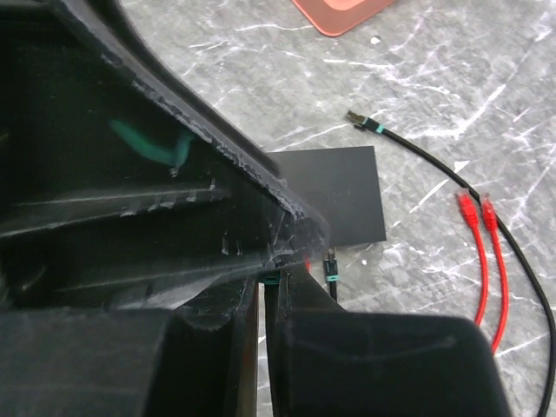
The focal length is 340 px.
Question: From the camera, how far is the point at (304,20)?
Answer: About 39.0 cm.

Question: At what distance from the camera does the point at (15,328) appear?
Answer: About 3.3 cm from the camera.

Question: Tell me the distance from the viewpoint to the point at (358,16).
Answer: I'd say 38.1 cm.

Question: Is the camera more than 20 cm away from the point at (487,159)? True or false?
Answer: true

